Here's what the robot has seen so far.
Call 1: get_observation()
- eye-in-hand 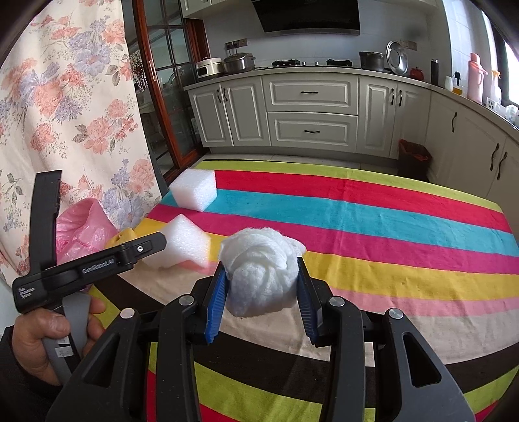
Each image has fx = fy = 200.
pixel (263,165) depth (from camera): 43 centimetres
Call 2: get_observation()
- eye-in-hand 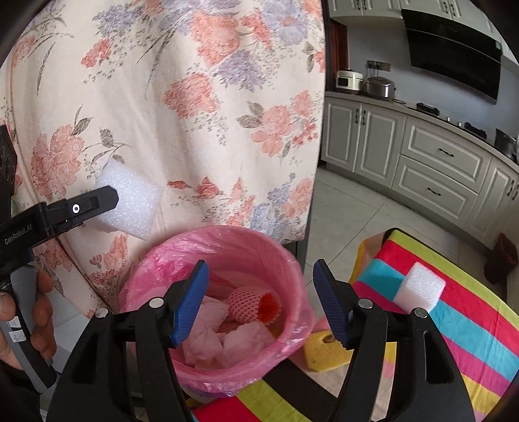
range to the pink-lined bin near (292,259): 25 centimetres
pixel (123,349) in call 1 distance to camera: 4 centimetres
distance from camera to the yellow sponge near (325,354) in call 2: 19 centimetres
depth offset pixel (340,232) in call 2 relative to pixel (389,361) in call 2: 107 centimetres
